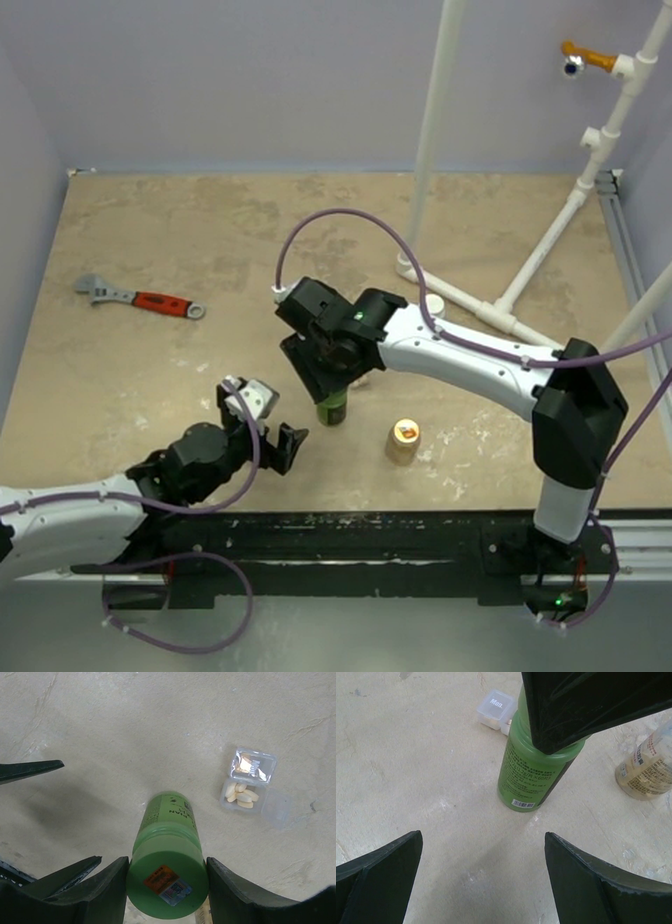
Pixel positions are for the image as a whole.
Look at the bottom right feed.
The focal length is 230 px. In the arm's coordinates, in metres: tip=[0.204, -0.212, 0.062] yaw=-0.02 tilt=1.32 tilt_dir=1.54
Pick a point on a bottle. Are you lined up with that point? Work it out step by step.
Bottle: at (533, 769)
Spot straight below the gripper: (480, 855)
Error right in the image ≈ 0.032 m
Error up in the image ≈ 0.041 m
Image right, in the arm's axes = (cos(yaw), sin(yaw)) = (cos(-0.02), sin(-0.02)) = (1.000, -0.020)
Image up, in the arm's axes = (-sin(yaw), cos(yaw)) = (0.020, 1.000)
Move = error right × image right + error up × image up = 0.032 × (1.000, -0.020) + 0.041 × (0.020, 1.000) = (0.033, 0.040) m
New position = tip + move = (0.204, -0.212) + (0.033, 0.040) = (0.237, -0.172) m
Distance to move = √(0.033² + 0.040²) = 0.052 m
Lined up (within 0.02 m)? 0.052 ≥ 0.02, so no
